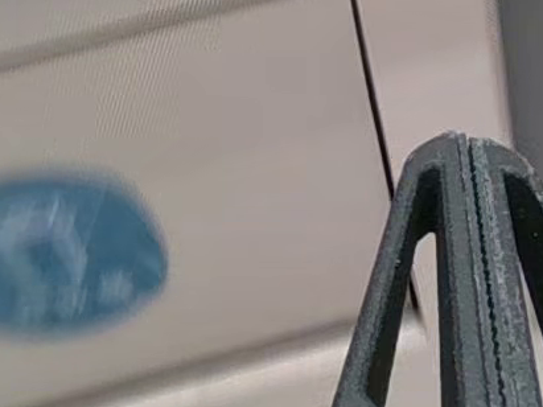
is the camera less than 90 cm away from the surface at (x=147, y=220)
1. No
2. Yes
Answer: 2
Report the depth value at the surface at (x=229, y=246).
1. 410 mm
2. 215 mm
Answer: 1
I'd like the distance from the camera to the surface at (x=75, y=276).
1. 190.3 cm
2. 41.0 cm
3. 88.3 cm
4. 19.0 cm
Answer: 2
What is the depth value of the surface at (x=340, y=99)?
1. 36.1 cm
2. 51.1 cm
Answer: 1
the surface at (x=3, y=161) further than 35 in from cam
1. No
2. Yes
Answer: 1
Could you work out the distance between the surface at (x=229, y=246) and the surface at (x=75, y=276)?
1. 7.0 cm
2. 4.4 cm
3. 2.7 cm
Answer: 1
